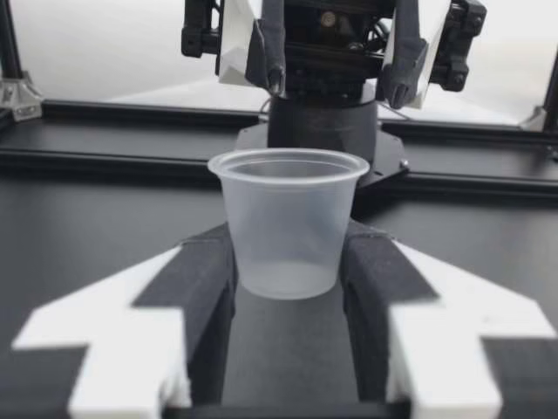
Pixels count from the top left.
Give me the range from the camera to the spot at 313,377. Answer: around 14.9 in
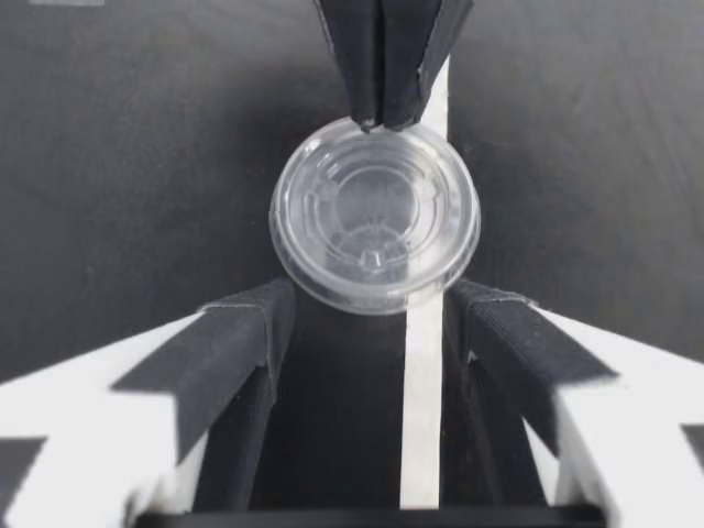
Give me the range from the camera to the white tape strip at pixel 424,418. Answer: around 6.6 in
